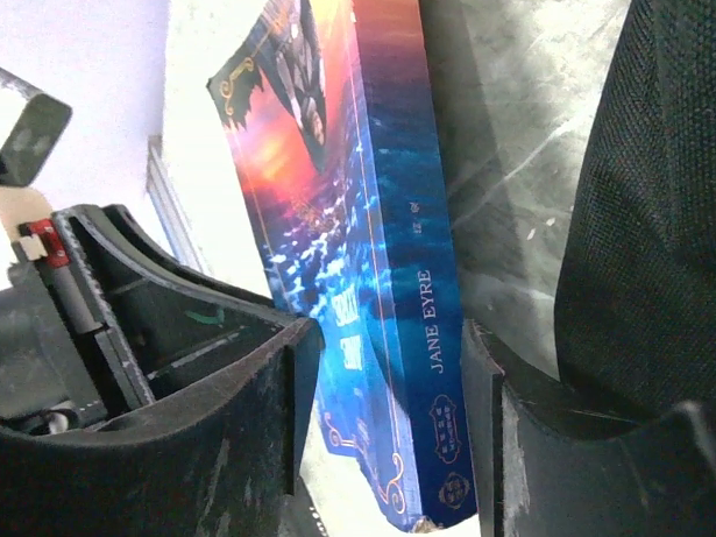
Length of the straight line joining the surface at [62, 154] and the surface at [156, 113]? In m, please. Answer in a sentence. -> The actual distance between the surface at [62, 154] and the surface at [156, 113] is close to 0.101 m.
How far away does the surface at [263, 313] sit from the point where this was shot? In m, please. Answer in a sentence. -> The surface at [263, 313] lies at roughly 0.255 m from the camera.
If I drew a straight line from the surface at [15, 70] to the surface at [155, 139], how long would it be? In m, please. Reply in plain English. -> Straight-line distance, the surface at [15, 70] to the surface at [155, 139]: 0.137 m.
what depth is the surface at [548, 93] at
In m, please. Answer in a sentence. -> The range from the camera to the surface at [548, 93] is 0.149 m.
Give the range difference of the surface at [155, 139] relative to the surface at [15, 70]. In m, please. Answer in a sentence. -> The depth gap between the surface at [15, 70] and the farther surface at [155, 139] is 0.114 m.
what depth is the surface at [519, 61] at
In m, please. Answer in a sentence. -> The photo places the surface at [519, 61] at a depth of 0.156 m.
